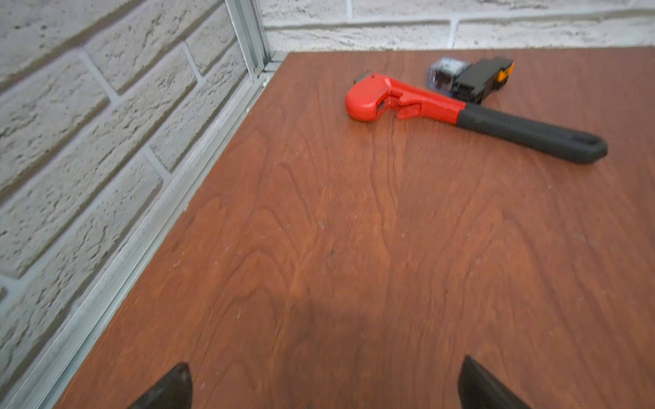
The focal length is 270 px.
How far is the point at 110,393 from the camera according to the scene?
0.532 ft

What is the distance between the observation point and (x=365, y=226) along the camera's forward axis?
0.695 feet

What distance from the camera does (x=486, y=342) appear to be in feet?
0.500

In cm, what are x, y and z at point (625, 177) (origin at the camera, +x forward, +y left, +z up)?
(20.8, -22.7, 1.9)

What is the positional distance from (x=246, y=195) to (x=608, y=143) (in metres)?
0.315

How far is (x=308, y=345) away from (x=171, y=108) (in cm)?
30.4

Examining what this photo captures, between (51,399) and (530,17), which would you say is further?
(530,17)

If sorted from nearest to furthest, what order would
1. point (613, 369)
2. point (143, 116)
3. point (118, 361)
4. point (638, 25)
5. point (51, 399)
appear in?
point (613, 369)
point (118, 361)
point (51, 399)
point (143, 116)
point (638, 25)

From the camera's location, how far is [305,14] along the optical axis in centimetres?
41.8

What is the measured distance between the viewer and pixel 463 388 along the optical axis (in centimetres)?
8.8

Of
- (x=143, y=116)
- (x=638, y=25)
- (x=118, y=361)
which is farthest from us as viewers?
(x=638, y=25)

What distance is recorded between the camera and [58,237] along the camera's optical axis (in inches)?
8.93

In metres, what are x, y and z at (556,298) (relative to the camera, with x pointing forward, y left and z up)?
(0.162, -0.139, -0.054)

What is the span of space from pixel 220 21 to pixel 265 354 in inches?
16.45

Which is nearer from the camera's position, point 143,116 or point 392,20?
point 143,116

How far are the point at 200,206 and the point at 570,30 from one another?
0.476m

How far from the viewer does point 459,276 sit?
178mm

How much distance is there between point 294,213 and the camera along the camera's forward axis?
22.9 centimetres

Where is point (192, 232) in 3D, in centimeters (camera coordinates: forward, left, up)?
(23.3, 11.7, -2.3)

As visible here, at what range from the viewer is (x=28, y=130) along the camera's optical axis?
0.203 m

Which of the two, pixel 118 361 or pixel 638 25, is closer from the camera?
pixel 118 361

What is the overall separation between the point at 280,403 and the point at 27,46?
28.9 centimetres

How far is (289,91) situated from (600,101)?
32.4 cm
